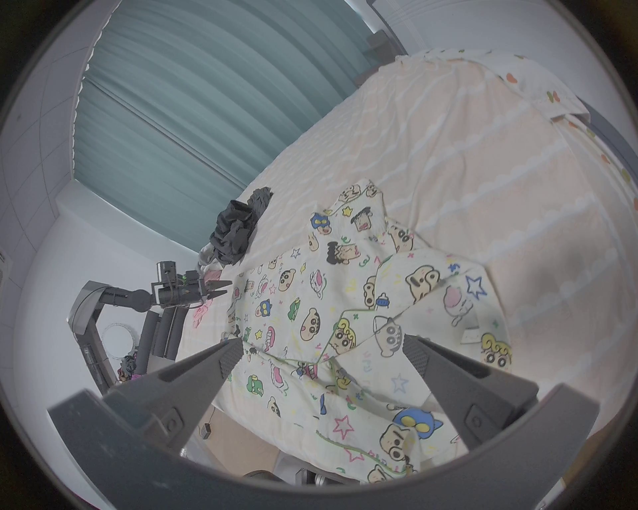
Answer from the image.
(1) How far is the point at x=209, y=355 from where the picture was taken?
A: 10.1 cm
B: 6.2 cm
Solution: B
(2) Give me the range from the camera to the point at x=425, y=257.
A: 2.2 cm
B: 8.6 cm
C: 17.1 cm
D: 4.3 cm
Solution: C
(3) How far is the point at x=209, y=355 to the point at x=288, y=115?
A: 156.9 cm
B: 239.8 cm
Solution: A
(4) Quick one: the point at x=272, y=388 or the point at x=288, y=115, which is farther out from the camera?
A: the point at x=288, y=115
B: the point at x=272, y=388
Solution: A
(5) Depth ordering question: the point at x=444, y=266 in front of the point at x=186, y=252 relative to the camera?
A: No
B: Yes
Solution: B
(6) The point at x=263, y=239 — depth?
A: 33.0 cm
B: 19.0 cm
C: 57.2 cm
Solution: C
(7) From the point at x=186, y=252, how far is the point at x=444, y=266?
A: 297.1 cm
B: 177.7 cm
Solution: A
